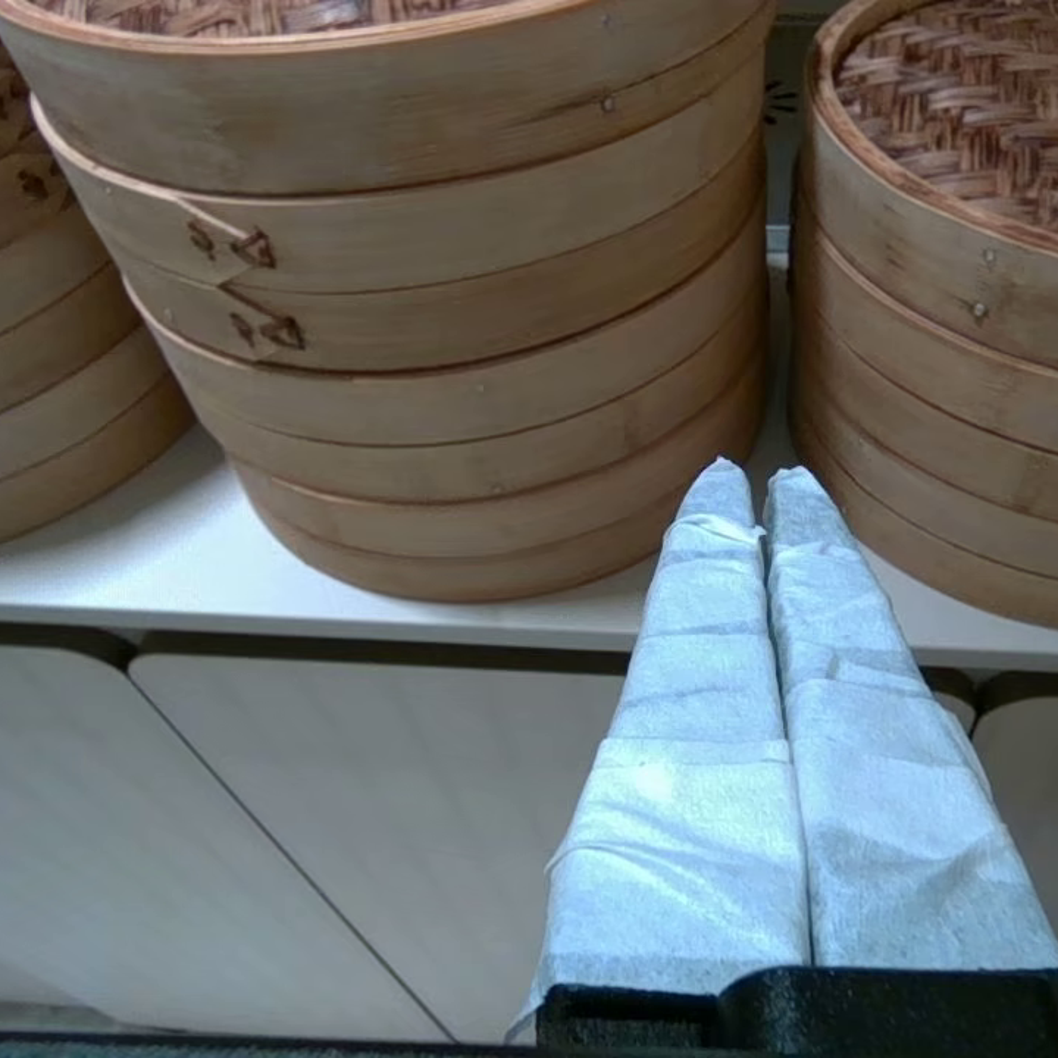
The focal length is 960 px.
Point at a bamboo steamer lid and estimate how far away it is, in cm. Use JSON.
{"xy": [290, 97], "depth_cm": 25.8}
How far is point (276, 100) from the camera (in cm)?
25.9
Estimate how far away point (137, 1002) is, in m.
1.139
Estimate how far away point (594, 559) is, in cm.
43.1
